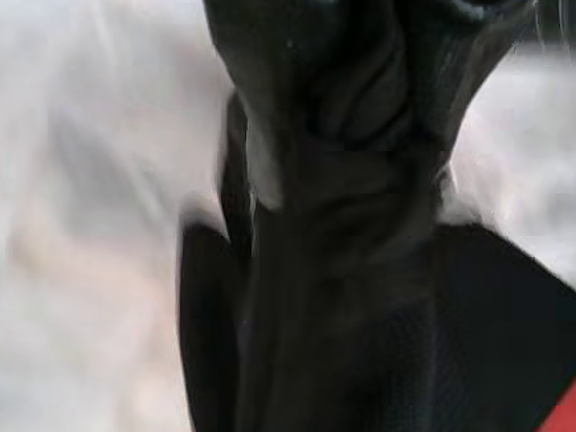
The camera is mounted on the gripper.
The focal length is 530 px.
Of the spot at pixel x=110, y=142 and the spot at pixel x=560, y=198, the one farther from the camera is the spot at pixel x=560, y=198.
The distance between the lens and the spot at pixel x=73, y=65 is 73.6 centimeters.
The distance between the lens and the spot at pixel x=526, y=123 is 85.3 centimeters.
